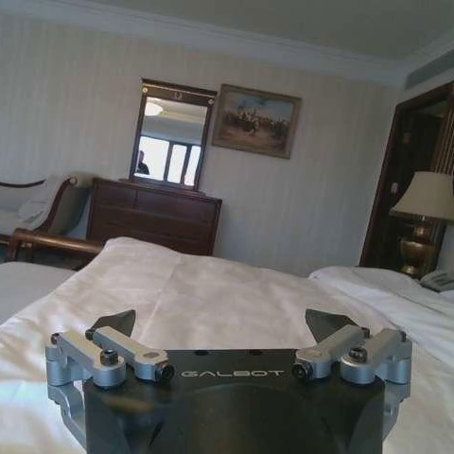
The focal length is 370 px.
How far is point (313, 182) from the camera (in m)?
3.791
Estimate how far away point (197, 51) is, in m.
3.634
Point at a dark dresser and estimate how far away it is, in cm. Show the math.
Location: (175, 219)
Opposite edges: (90, 208), (216, 225)
Span in the image = sqrt((216 - 90)^2 + (225 - 208)^2) = 127 px
Real span: about 114.0 cm
Distance from the camera = focal length * real span / span in the image = 370 * 114.0 / 127 = 332.1 cm
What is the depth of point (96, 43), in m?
3.615
